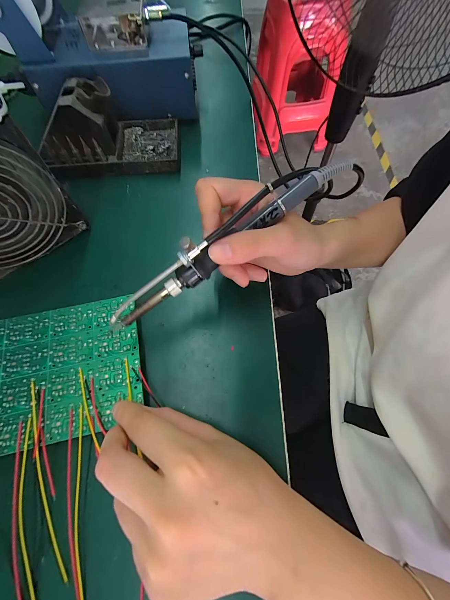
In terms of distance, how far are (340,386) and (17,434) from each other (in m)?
0.331

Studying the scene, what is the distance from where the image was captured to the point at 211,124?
0.347m

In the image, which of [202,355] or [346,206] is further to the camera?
[346,206]

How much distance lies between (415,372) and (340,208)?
1.230 metres

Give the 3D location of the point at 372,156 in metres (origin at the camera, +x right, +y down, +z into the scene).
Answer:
(0.824, -0.801, 1.425)

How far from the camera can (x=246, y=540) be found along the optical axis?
127 millimetres

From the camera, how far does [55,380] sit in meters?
0.194

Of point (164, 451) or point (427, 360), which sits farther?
point (427, 360)

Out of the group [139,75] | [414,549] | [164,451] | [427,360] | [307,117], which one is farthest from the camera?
[307,117]

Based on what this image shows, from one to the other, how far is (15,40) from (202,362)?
0.364 metres

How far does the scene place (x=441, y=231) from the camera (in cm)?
21.9

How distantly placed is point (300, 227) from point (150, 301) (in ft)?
0.394

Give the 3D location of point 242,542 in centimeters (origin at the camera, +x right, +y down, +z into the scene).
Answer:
(0.9, 11.8, 12.5)

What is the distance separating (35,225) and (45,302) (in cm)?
7.1

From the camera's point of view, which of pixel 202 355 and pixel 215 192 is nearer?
pixel 215 192

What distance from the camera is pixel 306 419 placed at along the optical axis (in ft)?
1.038

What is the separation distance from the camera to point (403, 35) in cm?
39.9

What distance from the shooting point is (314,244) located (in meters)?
0.190

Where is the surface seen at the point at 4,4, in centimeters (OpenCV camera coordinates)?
(-20.1, -26.9, 23.3)

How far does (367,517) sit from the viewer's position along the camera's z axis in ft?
0.872

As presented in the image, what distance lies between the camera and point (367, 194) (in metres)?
1.284

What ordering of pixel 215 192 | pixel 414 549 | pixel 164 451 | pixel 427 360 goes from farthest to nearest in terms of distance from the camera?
pixel 414 549 > pixel 427 360 > pixel 215 192 > pixel 164 451

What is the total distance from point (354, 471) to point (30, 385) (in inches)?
13.19
